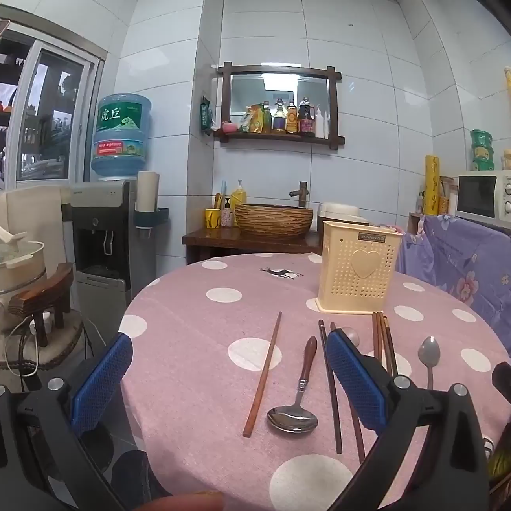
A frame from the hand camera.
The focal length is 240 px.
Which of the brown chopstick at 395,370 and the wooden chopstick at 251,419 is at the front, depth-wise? The wooden chopstick sits closer.
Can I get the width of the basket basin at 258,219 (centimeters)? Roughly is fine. Around 14 cm, I'd say.
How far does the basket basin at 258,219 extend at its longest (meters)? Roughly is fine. I'd guess 0.35 m.
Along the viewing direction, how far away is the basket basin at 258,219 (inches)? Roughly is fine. Roughly 40 in from the viewpoint.
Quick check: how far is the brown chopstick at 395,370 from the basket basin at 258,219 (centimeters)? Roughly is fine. 86 cm
